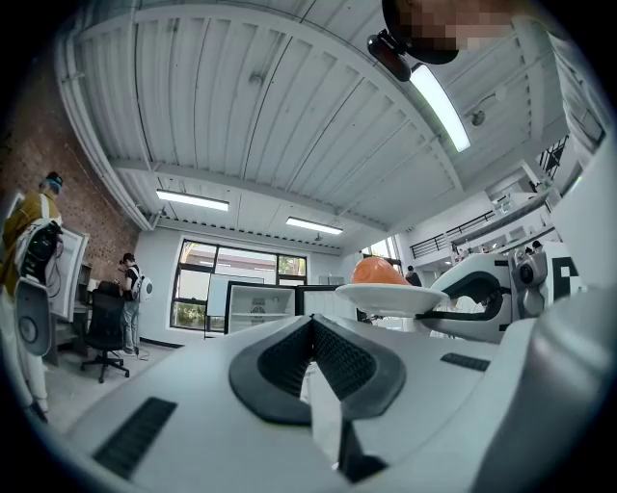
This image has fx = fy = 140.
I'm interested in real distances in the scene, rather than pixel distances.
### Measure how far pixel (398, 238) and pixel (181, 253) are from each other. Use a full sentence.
Taking depth into account, pixel (398, 238) and pixel (181, 253) are 963 cm apart.

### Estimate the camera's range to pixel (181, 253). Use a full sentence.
Pixel (181, 253) appears at a camera distance of 304 cm.

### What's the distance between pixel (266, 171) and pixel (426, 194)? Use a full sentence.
The 3D distance between pixel (266, 171) and pixel (426, 194) comes to 301 cm.

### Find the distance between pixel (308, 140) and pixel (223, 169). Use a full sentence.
Pixel (223, 169) lies at a distance from pixel (308, 140) of about 128 cm.

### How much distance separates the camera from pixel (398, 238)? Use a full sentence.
Pixel (398, 238) sits 768 cm from the camera.

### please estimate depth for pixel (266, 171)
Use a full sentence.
The distance between the lens and pixel (266, 171) is 193 cm.

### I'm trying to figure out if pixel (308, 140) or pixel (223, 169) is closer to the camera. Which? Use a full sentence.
The nearer to the camera, of pixel (308, 140) and pixel (223, 169), is pixel (308, 140).

